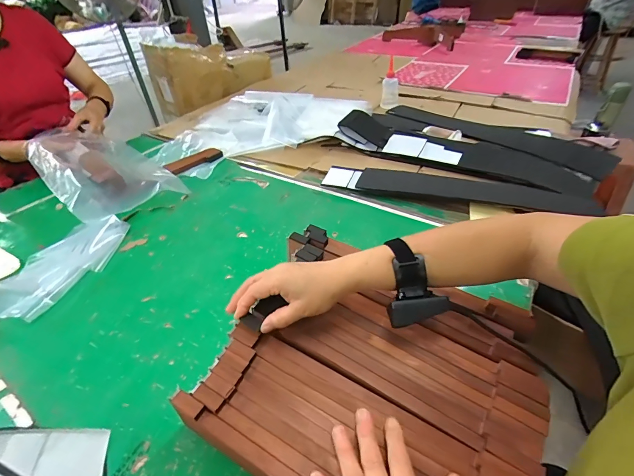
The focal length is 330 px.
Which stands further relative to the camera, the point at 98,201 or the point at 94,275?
the point at 98,201

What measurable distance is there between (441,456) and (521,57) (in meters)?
1.904

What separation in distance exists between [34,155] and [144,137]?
34.5cm

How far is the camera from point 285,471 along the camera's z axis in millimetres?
314

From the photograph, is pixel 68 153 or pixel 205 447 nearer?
pixel 205 447

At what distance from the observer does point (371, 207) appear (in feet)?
2.441

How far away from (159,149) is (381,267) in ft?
3.071

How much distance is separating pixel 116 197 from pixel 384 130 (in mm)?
728

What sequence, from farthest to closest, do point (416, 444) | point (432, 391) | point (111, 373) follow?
point (111, 373) → point (432, 391) → point (416, 444)

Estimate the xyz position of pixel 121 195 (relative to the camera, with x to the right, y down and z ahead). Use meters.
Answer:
(-0.463, -0.101, 0.778)

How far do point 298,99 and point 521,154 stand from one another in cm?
67.9

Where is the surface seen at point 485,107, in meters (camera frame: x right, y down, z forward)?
(0.565, -0.436, 1.103)

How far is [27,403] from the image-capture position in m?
0.436

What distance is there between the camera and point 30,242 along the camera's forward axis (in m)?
0.692

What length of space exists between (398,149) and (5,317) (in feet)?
2.977

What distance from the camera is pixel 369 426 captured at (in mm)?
337

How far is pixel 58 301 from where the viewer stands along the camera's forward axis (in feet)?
1.867

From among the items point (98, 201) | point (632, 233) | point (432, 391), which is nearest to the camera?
point (632, 233)

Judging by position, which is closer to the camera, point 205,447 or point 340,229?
point 205,447

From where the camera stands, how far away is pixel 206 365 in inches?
18.39

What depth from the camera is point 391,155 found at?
87.4 centimetres

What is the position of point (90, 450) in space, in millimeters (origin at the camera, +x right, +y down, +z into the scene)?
(-240, 224, 348)

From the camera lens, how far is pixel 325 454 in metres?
0.325
